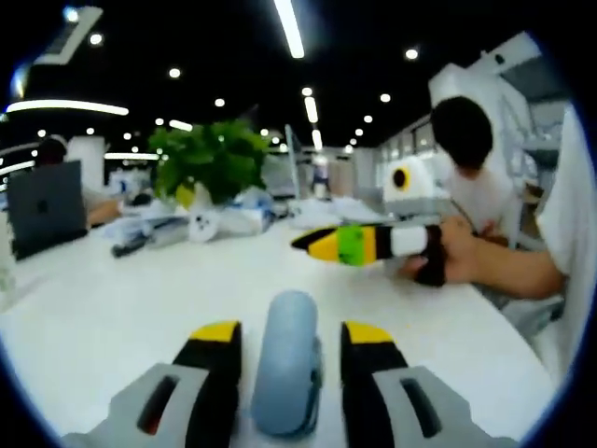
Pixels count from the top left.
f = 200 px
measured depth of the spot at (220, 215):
0.374 m
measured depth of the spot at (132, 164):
4.004 m
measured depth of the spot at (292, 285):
0.209 m
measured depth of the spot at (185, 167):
0.361 m
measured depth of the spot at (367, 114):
4.058 m
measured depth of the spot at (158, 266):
0.232 m
